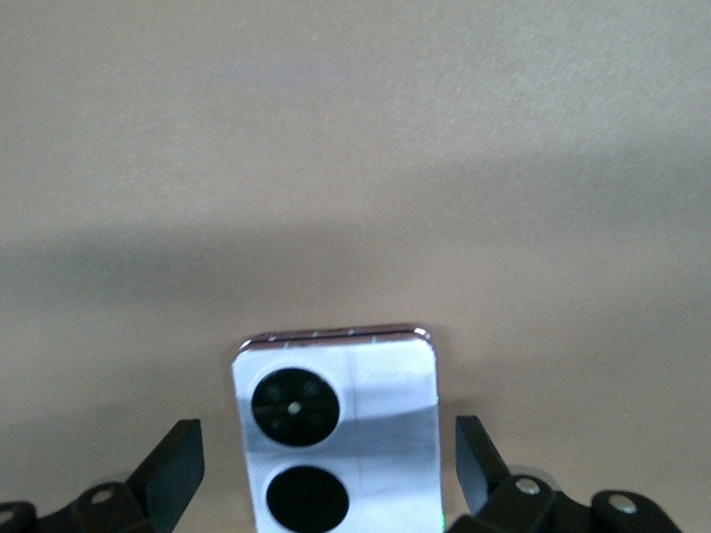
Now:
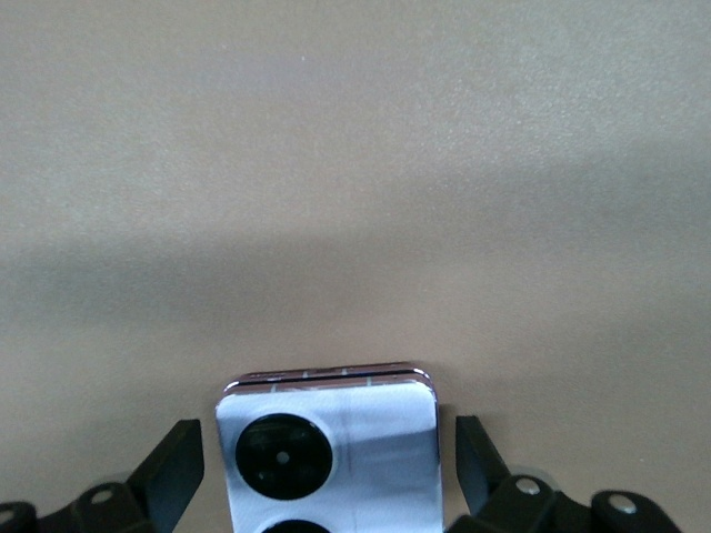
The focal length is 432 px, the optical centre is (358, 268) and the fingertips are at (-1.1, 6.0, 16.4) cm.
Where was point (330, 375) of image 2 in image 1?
[338, 335]
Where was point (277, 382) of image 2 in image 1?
[289, 340]
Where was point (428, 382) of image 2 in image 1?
[429, 340]
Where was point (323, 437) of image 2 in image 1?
[331, 389]
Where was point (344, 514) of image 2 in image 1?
[351, 461]
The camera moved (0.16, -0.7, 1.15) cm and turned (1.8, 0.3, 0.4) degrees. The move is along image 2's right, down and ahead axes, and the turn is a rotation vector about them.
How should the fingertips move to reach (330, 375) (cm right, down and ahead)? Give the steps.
Match in image 1: (338, 335)
Lens distortion: small
With the camera's turn undone = (338, 335) rotated by (-1.8, -0.3, -0.4) degrees = (336, 349)
Shift in y = 349 - 375 = -26 px
Pixels from centre = 349 - 268 = 81 px
Depth = (focal length · move down - pixels from centre · move ahead) / shift = (432 · (-0.7) - 81 · 1.15) / (-26) = (-302.4 - 93.15) / (-26) = -395.55 / (-26) = 15.2 cm
Right of the camera = (x - centre x) · depth / focal length = (330 - 358) · 15.2 / 432 = -1.0 cm
Down from the camera = (y - centre y) · depth / focal length = (375 - 268) · 15.2 / 432 = 3.8 cm
From the fingertips = (right, down, depth) - fingertips = (-1.0, 3.8, 15.2) - (-1.1, 6.0, 16.4) = (0.1, -2.2, -1.2) cm
Would closing now pinch that exact spot? no
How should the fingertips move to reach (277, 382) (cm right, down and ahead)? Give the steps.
Match in image 1: (289, 340)
Lens distortion: small
With the camera's turn undone = (289, 340) rotated by (-1.8, -0.3, -0.4) degrees = (287, 355)
Shift in y = 355 - 382 = -27 px
Pixels from centre = 355 - 268 = 87 px
Depth = (focal length · move down - pixels from centre · move ahead) / shift = (432 · (-0.7) - 87 · 1.15) / (-27) = (-302.4 - 100.05) / (-27) = -402.45 / (-27) = 14.9 cm
Right of the camera = (x - centre x) · depth / focal length = (277 - 358) · 14.9 / 432 = -2.8 cm
Down from the camera = (y - centre y) · depth / focal length = (382 - 268) · 14.9 / 432 = 3.9 cm
From the fingertips = (right, down, depth) - fingertips = (-2.8, 3.9, 14.9) - (-1.1, 6.0, 16.4) = (-1.7, -2.1, -1.5) cm
Would closing now pinch that exact spot? no
